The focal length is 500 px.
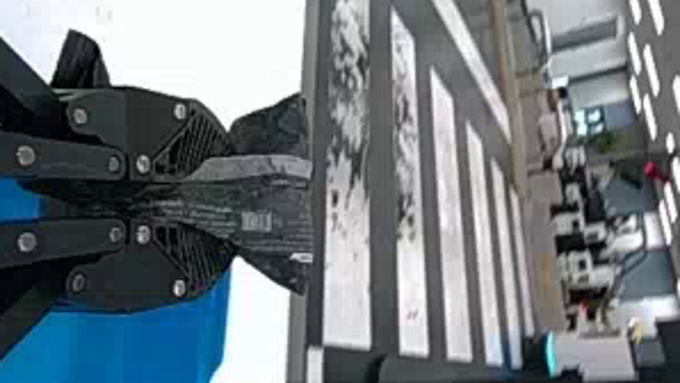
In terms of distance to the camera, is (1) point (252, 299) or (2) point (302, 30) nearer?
(1) point (252, 299)

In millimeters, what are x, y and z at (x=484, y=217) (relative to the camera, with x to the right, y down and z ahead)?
(1399, 254, 4653)

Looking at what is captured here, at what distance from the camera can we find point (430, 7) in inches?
169.21

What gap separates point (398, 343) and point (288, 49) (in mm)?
2151

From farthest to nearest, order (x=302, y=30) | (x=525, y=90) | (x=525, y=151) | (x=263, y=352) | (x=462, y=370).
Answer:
(x=525, y=90) > (x=525, y=151) > (x=462, y=370) > (x=302, y=30) > (x=263, y=352)

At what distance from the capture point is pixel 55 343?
34.3 centimetres

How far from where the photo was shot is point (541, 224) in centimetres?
757.7

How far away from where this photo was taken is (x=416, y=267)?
115.40 inches

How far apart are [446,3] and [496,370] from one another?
349.7 cm

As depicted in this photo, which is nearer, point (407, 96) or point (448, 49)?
point (407, 96)

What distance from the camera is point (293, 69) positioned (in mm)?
662

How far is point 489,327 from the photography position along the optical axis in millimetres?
4127

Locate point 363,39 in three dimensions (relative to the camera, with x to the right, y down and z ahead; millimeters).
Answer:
(144, -870, 2851)

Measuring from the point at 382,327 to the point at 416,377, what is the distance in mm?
460

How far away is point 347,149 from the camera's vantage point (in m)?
2.434

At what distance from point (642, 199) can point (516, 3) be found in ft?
15.039

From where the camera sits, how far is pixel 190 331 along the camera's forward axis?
365 mm

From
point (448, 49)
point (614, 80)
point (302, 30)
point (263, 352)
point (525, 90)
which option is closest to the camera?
point (263, 352)

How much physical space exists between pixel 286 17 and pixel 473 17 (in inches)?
233.35

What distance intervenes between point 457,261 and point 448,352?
775 millimetres

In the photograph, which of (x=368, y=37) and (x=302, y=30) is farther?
(x=368, y=37)

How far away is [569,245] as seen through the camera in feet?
29.351

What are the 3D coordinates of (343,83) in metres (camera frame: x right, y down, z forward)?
(0.024, -0.549, 2.533)
